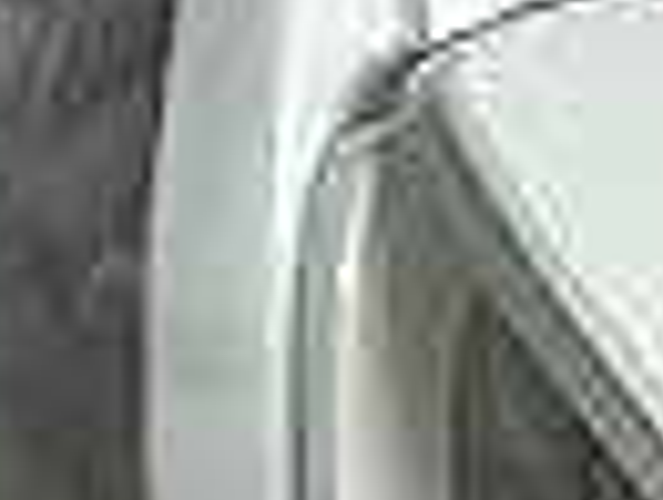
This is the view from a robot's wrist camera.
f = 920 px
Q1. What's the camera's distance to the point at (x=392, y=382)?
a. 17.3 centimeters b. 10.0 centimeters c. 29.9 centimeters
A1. c

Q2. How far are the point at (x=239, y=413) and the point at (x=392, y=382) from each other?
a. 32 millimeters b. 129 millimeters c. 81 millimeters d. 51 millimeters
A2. d

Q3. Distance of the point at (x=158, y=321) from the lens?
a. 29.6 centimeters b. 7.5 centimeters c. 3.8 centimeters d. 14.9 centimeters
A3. a

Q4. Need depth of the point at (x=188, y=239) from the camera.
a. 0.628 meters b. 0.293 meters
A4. b

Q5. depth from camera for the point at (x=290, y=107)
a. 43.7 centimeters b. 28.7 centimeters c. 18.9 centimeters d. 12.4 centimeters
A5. b

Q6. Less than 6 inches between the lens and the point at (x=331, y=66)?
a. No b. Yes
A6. a

